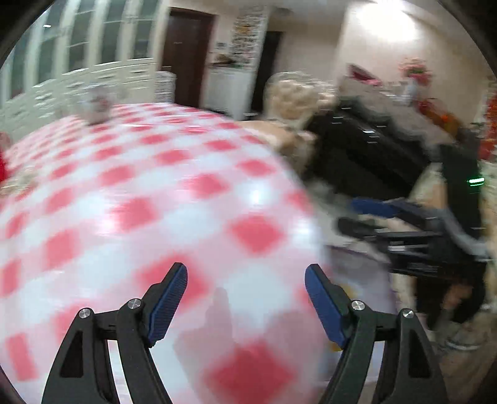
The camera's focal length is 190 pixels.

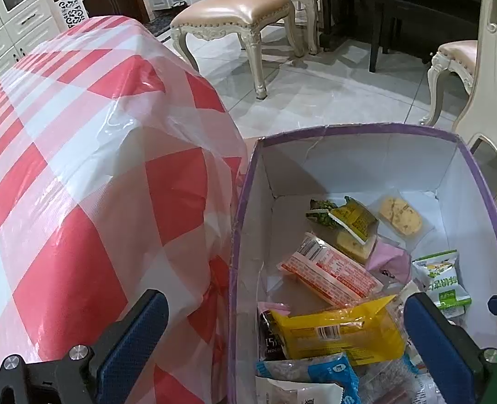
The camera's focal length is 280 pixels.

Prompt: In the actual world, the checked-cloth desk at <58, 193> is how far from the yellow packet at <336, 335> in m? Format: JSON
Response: {"answer_m": 0.24}

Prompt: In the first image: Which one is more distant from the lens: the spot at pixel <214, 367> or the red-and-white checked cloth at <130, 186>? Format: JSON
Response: {"answer": "red-and-white checked cloth at <130, 186>"}

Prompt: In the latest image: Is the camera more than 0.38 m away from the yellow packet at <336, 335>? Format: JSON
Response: {"answer": false}

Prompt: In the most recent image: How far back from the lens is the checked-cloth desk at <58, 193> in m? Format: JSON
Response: {"answer_m": 0.12}

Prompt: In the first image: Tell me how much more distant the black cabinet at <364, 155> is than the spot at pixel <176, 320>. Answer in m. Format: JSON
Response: {"answer_m": 1.33}

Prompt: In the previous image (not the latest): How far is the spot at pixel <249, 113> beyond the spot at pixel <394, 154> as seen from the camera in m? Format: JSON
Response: {"answer_m": 1.94}

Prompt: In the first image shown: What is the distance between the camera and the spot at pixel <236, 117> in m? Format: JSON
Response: {"answer_m": 3.08}

